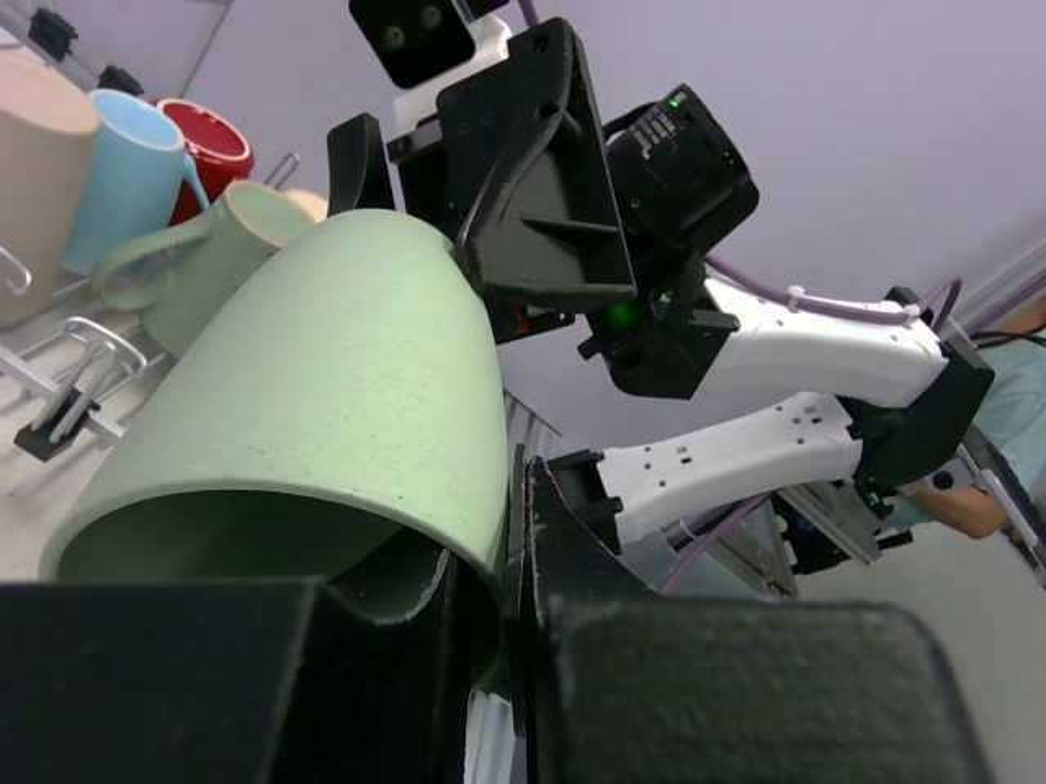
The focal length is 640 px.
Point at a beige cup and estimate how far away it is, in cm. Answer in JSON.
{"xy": [49, 121], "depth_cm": 31.4}
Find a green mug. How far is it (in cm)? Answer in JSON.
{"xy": [223, 245], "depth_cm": 40.9}
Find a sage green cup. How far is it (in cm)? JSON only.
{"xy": [329, 420], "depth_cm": 9.9}
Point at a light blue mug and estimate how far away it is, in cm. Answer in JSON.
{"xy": [139, 164], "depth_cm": 39.8}
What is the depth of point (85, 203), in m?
0.401
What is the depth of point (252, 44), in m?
0.649
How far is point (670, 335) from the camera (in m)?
0.341
